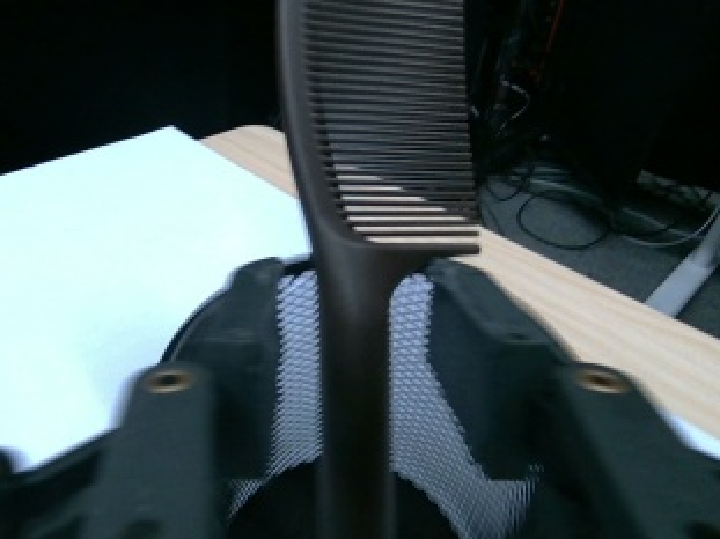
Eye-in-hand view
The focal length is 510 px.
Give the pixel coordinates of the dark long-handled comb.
(369, 167)
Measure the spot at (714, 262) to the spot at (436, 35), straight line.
Around 1.553 m.
